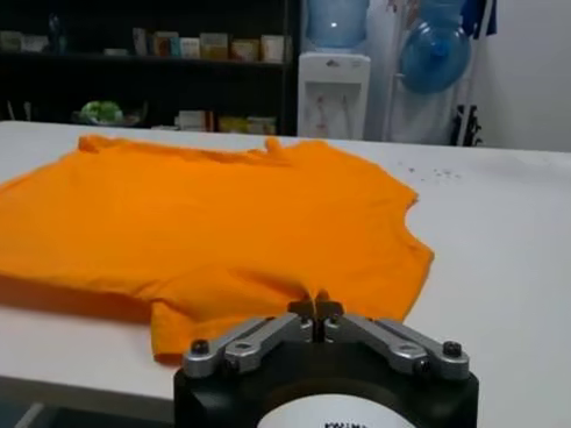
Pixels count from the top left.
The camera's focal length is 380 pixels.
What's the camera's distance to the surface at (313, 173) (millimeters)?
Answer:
570mm
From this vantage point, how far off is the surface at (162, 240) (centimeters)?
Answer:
39cm
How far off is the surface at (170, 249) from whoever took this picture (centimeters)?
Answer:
37cm
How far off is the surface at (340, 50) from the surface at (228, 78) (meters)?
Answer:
0.67m
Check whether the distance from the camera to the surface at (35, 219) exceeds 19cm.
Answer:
yes
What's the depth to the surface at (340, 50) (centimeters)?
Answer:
166cm
